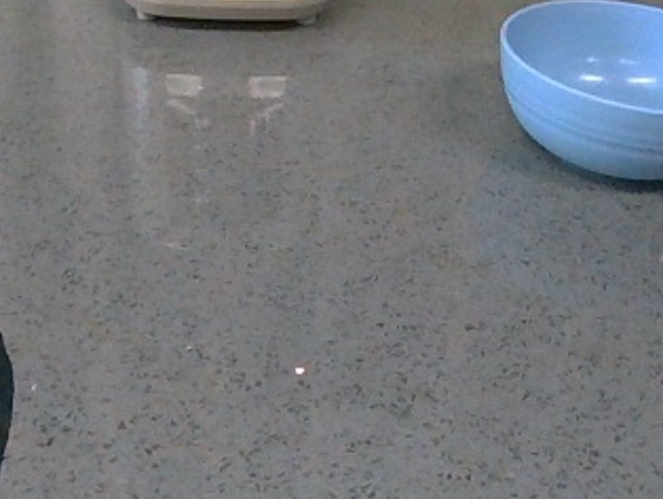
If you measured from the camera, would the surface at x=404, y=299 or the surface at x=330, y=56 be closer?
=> the surface at x=404, y=299
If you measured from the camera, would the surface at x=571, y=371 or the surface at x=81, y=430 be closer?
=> the surface at x=81, y=430
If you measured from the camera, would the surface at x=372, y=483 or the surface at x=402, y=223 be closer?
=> the surface at x=372, y=483
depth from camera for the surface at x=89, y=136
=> 42.8 cm
